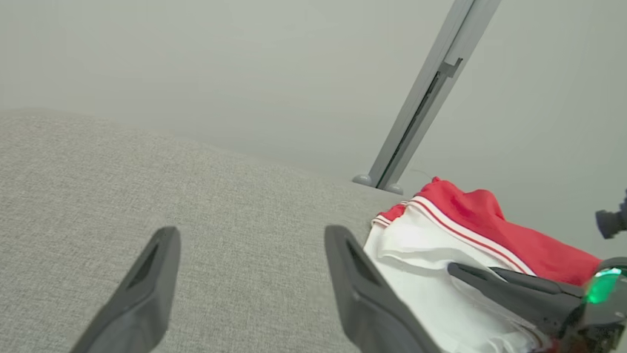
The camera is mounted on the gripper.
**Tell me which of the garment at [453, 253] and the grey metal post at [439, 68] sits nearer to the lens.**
the garment

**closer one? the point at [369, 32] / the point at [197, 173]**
the point at [197, 173]

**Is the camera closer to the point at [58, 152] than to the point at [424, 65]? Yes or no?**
yes

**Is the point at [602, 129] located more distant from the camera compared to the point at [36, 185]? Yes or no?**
yes

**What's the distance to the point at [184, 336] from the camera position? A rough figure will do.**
about 7 in

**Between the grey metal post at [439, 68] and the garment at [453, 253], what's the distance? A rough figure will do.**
about 19 in

